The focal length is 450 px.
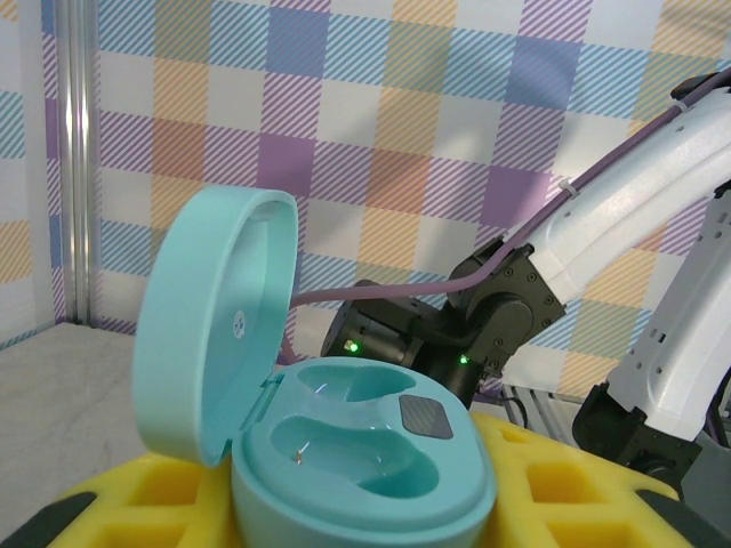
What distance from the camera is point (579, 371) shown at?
2.328 feet

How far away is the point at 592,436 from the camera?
39.3cm

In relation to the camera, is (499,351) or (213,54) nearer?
(499,351)

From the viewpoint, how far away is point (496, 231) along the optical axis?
2.226 ft

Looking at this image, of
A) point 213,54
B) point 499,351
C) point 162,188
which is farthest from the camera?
point 162,188

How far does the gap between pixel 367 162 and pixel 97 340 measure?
49.1 cm

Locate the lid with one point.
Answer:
(218, 321)

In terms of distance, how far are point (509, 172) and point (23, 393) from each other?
27.47 inches

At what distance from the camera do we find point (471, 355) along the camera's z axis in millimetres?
316

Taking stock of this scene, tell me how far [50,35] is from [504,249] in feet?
2.363

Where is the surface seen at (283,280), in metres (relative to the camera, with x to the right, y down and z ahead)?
(-0.018, 0.001, 0.106)

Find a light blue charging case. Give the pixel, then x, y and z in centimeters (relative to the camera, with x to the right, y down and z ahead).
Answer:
[355,458], at (-0.1, 3.2, 7.8)

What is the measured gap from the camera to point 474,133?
65.0 cm

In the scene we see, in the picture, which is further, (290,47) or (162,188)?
(162,188)

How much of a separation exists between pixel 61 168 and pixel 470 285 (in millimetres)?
697

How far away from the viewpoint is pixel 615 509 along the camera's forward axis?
6.5 centimetres

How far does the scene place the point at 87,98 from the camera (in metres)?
0.691

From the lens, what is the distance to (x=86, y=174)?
718 mm

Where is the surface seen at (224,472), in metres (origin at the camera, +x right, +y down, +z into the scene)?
(-0.023, 0.033, 0.075)
